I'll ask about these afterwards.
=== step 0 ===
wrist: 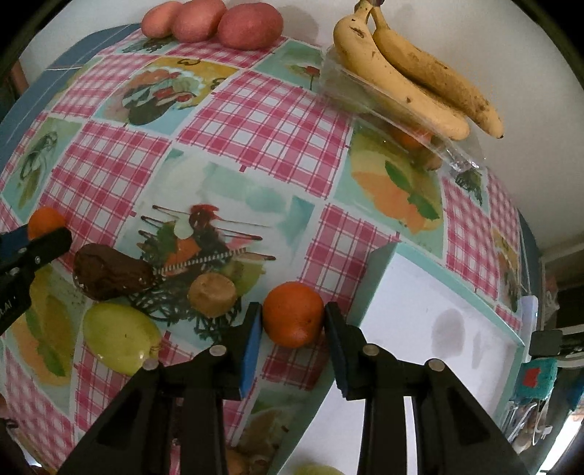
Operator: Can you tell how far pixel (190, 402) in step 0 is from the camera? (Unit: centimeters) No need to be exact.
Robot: approximately 5 centimeters
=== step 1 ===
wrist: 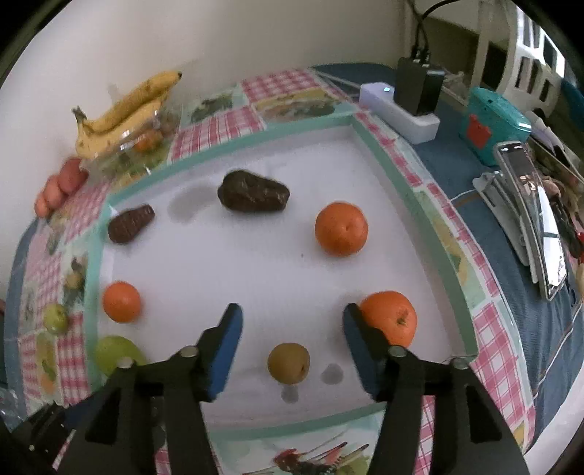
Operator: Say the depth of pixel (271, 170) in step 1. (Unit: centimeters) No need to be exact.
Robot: approximately 20 centimeters
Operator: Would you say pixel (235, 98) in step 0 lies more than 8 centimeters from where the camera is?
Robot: yep
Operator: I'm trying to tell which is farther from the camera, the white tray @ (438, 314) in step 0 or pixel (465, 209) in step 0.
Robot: pixel (465, 209) in step 0
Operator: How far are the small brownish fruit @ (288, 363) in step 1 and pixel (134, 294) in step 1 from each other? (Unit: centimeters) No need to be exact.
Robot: approximately 13 centimeters
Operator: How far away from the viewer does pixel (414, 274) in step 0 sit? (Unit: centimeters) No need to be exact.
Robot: approximately 15 centimeters
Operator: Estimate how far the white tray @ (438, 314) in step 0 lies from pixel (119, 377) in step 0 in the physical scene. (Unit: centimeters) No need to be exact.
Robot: approximately 25 centimeters
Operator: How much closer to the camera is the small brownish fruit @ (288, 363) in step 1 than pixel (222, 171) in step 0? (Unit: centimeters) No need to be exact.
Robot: 3 centimeters
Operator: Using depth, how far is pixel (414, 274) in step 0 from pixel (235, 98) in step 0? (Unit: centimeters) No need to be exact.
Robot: approximately 20 centimeters
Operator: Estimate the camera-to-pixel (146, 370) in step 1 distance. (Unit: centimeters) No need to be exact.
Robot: approximately 6 centimeters
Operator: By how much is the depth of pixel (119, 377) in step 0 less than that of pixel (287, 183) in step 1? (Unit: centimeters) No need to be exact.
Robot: 9 centimeters
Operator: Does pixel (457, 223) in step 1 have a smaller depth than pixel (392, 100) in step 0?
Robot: nope
